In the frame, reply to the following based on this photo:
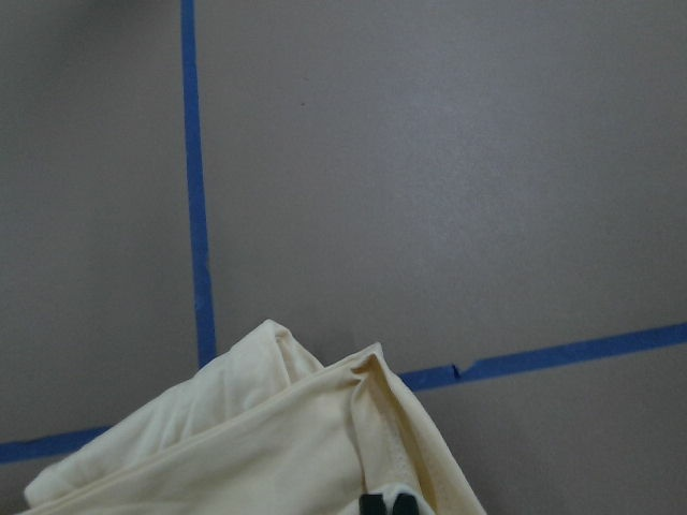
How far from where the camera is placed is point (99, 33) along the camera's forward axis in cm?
36.7

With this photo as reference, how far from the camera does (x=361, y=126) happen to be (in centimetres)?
31.8

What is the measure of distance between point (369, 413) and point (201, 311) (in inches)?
4.31

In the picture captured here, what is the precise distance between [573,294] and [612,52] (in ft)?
0.573

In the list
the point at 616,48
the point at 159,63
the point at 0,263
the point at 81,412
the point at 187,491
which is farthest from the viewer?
the point at 159,63

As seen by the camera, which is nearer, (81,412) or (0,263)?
(81,412)

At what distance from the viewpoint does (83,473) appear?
22.8cm

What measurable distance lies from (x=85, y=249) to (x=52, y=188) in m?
0.054

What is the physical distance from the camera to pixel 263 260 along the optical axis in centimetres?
28.7

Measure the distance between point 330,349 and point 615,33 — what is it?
28.3 centimetres

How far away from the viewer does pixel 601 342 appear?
256mm

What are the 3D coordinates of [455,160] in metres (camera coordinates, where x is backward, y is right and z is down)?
(-0.304, 0.068, -0.058)

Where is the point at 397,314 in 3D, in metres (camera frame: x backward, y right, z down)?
(-0.269, 0.029, 0.032)

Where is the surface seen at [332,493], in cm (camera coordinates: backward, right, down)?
(-22.7, -0.6, 10.8)

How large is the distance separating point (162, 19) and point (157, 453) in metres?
0.304

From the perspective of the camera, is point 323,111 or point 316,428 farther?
point 323,111

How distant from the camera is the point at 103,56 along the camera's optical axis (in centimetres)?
35.8

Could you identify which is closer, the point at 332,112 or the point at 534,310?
the point at 534,310

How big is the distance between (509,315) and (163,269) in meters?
0.196

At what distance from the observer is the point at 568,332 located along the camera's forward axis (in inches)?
10.19

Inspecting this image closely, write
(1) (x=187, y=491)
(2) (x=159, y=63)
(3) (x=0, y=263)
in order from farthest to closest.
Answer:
(2) (x=159, y=63)
(3) (x=0, y=263)
(1) (x=187, y=491)

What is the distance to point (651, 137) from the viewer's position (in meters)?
0.300

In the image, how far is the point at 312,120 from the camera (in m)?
0.323
